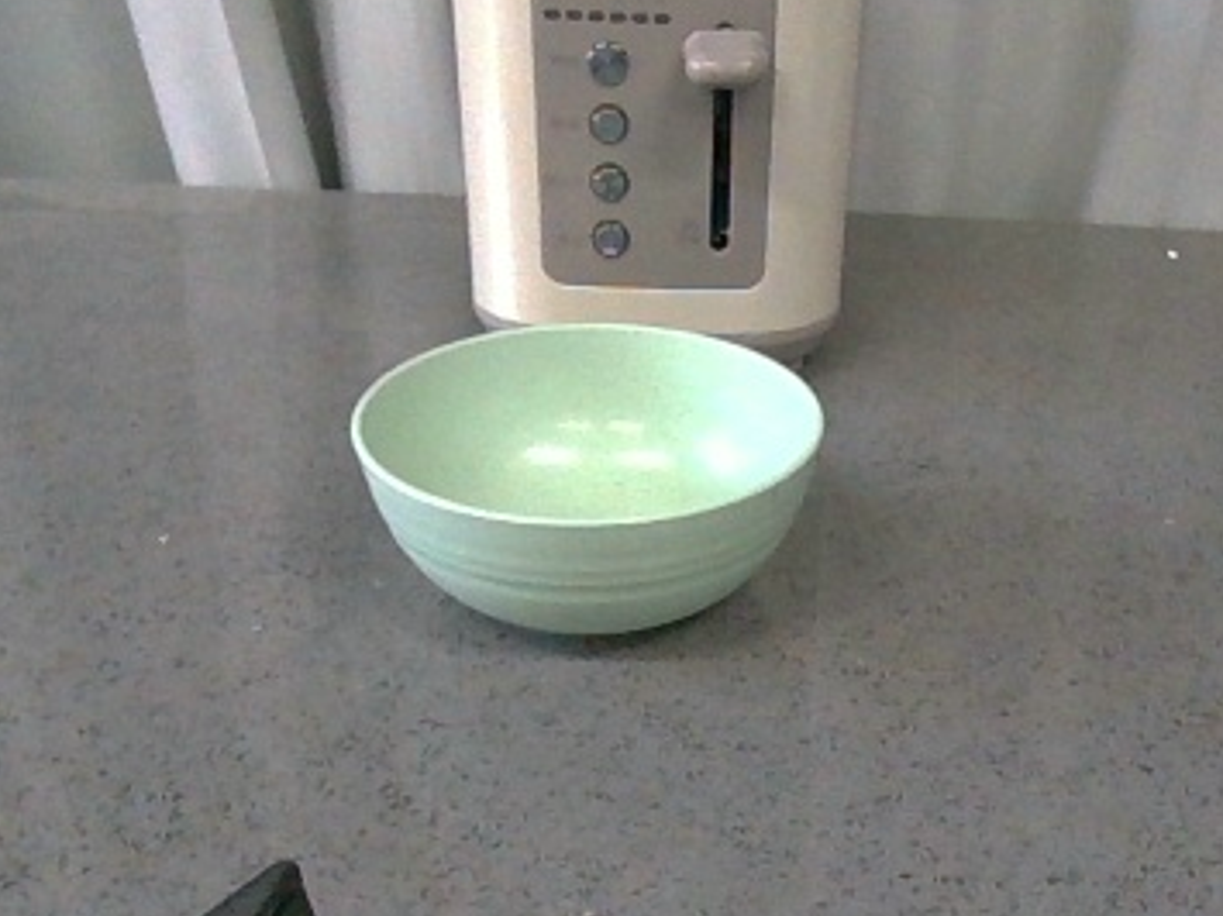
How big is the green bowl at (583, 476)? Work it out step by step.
Real size ≈ 11.8 cm
Edges: (366, 478), (807, 478)
Size in pixels = 807 - 366 = 441 px
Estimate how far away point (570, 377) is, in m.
0.456
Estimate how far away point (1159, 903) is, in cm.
32.0
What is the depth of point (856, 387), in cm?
57.5
